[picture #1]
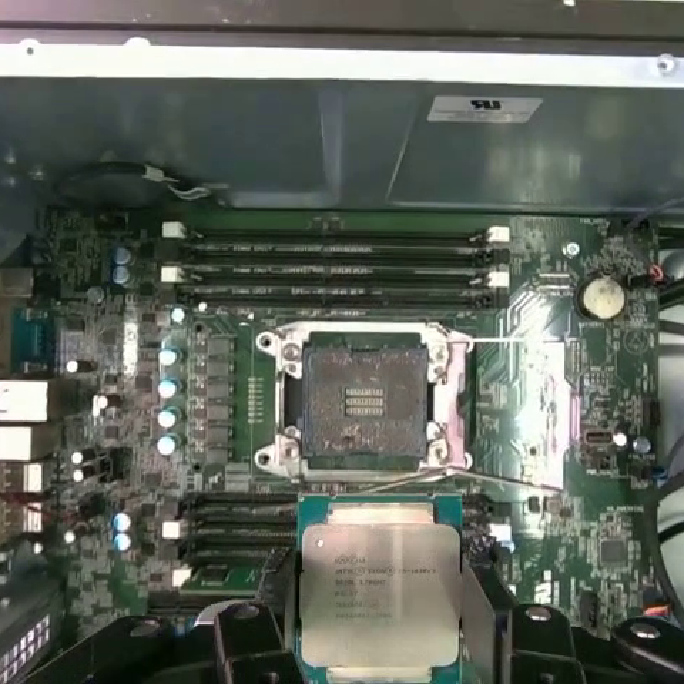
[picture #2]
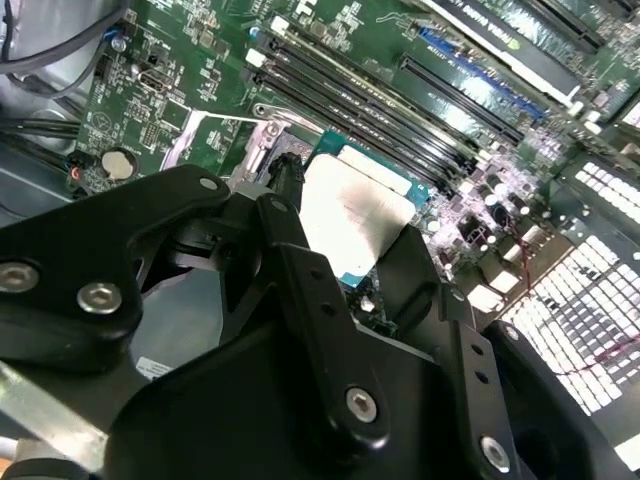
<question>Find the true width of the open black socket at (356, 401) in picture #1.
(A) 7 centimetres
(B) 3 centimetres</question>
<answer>A</answer>
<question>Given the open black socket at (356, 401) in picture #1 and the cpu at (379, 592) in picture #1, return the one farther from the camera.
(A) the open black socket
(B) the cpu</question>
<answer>A</answer>
